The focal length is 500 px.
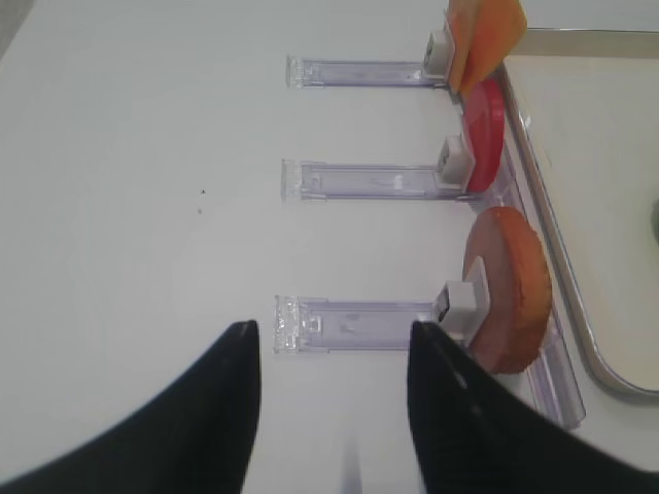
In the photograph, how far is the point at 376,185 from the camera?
0.410 m

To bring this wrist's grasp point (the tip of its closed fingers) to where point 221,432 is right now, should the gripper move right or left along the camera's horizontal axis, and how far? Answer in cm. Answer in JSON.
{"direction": "left", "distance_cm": 1.9}

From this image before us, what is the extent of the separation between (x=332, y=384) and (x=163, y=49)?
0.373 m

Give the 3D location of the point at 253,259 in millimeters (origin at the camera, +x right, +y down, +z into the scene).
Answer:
(-56, 26, 367)

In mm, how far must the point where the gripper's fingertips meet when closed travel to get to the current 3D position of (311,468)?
201

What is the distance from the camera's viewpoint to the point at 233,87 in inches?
18.72

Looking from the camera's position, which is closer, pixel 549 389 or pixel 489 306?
pixel 489 306

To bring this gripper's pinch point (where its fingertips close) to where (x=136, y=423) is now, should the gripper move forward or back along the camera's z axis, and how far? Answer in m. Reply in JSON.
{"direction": "back", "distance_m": 0.046}

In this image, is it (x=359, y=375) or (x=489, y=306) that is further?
(x=359, y=375)

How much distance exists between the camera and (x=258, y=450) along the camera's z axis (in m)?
0.293

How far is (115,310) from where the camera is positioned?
341mm

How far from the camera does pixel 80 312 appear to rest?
0.339 m

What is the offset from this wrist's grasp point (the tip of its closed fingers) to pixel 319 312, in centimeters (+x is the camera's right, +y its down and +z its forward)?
(-0.9, 3.2, 22.3)

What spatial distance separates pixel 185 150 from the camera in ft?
1.400

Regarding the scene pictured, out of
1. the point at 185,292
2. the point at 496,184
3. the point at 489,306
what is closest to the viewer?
the point at 489,306

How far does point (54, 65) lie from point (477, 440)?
0.536m

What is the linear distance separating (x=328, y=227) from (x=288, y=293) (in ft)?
0.207

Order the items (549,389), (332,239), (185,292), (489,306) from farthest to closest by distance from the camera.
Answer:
(332,239) → (185,292) → (549,389) → (489,306)

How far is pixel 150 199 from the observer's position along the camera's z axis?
39.6 cm

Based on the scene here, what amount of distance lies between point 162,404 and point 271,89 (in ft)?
1.399

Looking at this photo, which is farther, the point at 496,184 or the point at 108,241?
the point at 496,184

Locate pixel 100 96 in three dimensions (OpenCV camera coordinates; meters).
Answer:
(-0.210, -0.117, 0.463)

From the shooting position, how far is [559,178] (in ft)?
1.376

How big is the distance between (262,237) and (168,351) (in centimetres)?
10.3

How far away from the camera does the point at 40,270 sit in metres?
0.357

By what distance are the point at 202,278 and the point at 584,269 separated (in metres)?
0.276

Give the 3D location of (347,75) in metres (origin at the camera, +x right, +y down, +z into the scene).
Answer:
(0.016, -0.144, 0.489)
